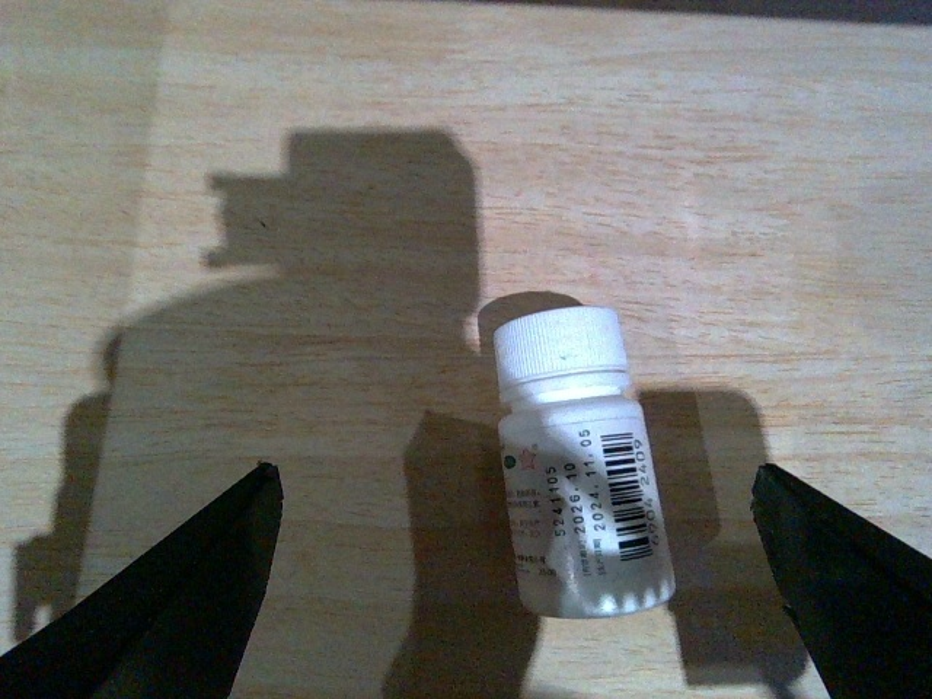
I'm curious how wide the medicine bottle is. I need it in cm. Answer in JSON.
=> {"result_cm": 2.8}
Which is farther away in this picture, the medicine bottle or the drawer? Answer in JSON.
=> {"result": "drawer"}
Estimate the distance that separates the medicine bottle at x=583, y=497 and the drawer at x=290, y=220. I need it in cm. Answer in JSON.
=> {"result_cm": 9.5}
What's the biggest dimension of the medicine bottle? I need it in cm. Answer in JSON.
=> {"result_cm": 5.6}
